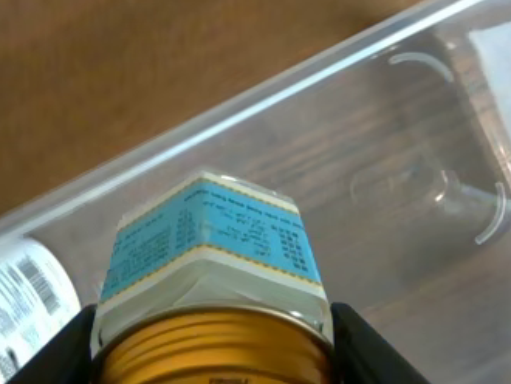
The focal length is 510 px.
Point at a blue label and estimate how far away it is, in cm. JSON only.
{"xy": [209, 216], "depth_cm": 9.3}
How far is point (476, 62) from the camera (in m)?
0.240
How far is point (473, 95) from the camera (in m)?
0.241
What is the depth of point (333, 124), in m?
0.244
